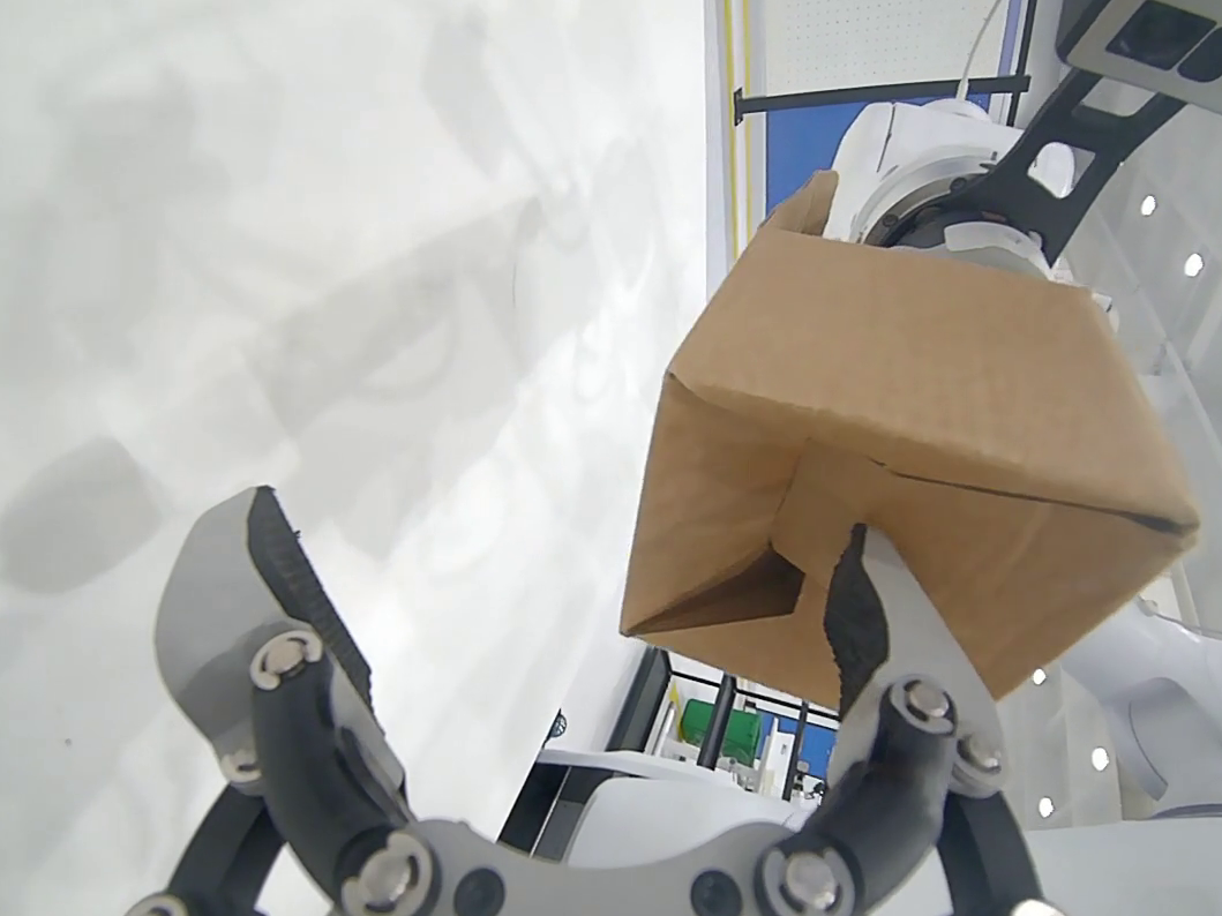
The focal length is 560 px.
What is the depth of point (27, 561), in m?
0.116
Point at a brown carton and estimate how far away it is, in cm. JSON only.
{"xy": [967, 411], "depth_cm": 8.3}
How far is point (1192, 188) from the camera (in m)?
3.943
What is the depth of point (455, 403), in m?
0.248
